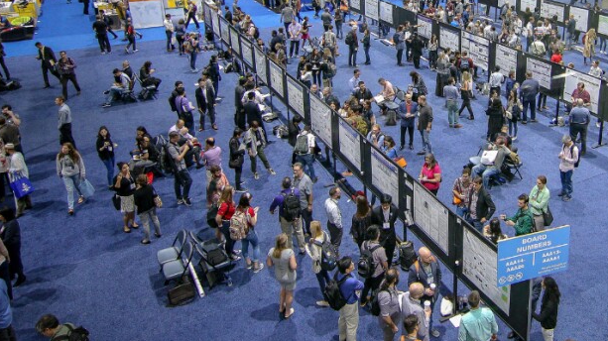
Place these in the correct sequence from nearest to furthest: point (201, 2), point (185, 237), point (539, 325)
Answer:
1. point (539, 325)
2. point (185, 237)
3. point (201, 2)

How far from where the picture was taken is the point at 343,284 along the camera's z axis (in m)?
8.24

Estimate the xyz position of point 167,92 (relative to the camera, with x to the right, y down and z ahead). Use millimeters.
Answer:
(-4713, -2693, 21251)

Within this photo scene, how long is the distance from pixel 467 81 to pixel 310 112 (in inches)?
205

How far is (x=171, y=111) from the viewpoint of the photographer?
764 inches

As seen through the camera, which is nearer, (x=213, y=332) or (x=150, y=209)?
(x=213, y=332)

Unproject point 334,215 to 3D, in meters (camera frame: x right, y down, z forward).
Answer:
(0.54, 0.78, 10.62)

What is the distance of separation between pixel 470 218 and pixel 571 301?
7.66 ft

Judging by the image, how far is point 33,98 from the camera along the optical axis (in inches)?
857

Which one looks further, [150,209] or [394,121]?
[394,121]

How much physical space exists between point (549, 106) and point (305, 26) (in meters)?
10.7

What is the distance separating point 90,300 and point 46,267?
5.16ft

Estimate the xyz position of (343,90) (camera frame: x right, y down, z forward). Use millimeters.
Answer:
(1358, -2727, 20788)

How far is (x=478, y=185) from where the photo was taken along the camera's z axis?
10936 mm

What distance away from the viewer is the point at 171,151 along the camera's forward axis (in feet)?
42.9

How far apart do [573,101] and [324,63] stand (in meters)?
7.82

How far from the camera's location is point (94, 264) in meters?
11.5

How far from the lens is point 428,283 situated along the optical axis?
8.93 meters

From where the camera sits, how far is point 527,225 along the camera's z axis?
10095mm

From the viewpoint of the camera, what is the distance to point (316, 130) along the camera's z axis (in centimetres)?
1496

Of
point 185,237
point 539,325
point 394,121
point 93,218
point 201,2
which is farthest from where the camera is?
point 201,2

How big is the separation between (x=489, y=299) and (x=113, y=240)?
7.35m

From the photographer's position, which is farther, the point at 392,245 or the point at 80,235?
the point at 80,235
